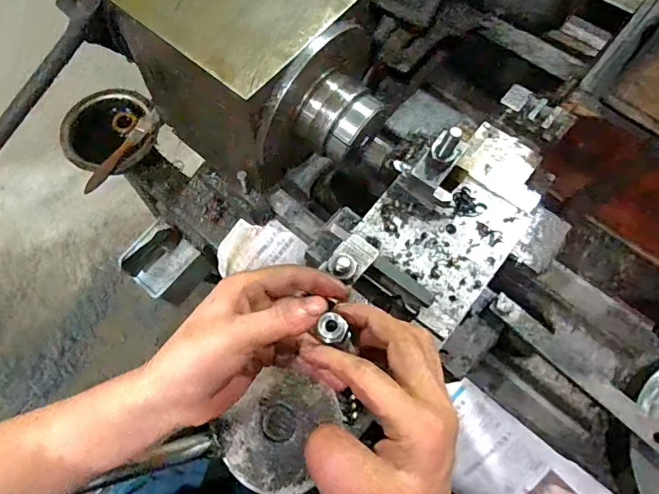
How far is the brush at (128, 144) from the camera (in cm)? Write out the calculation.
Opposite edges: (84, 189), (160, 116)
Real size across the line of sight ≈ 14.0 cm
Size in pixels = √((160 − 84)² + (189 − 116)²) = 105 px
Focal length ≈ 450 px
Distance from the camera = focal length × real size ÷ size in pixels = 450 × 14.0 ÷ 105 = 60.0 cm
